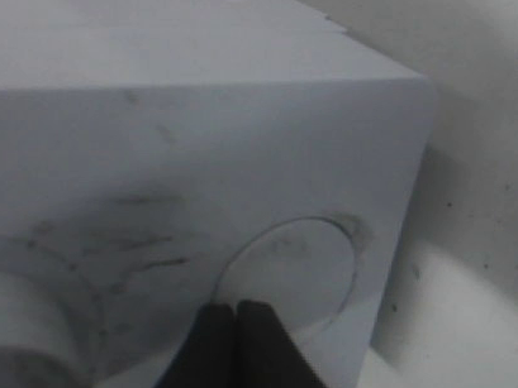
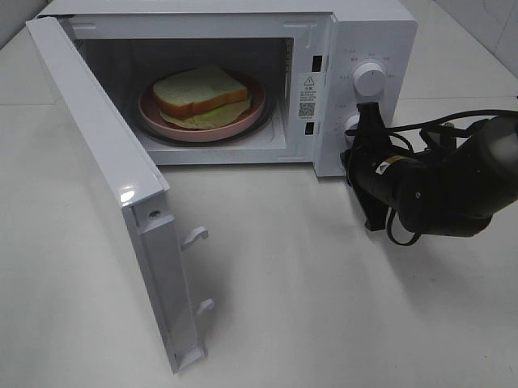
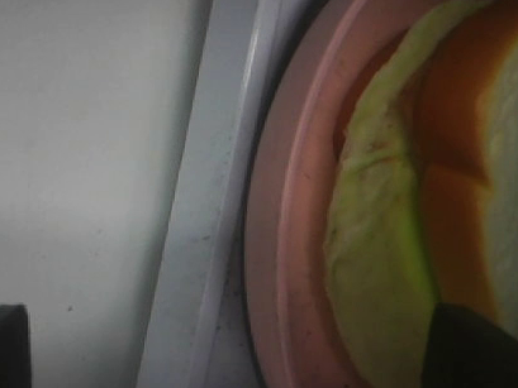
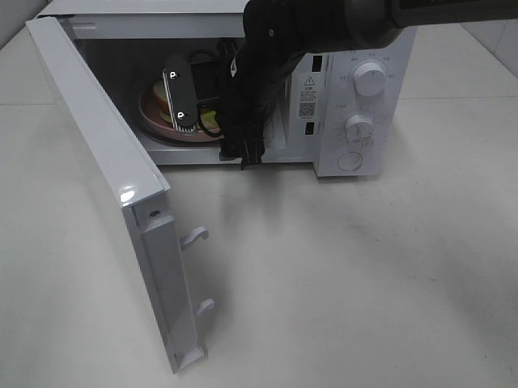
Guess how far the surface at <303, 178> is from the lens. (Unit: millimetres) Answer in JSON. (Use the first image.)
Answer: {"result_mm": 119}
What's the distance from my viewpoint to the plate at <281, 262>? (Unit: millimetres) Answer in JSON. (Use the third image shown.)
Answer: {"result_mm": 158}
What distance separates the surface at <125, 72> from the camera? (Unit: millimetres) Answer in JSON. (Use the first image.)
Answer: {"result_mm": 97}
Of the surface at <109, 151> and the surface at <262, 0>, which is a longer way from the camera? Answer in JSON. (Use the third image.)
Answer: {"result": "surface at <109, 151>"}
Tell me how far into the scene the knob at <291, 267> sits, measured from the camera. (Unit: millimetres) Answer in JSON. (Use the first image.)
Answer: {"result_mm": 129}
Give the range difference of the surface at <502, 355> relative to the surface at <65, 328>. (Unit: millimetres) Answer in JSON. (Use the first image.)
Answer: {"result_mm": 48}
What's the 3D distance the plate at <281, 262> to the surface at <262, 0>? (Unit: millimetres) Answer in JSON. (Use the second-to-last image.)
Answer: {"result_mm": 83}
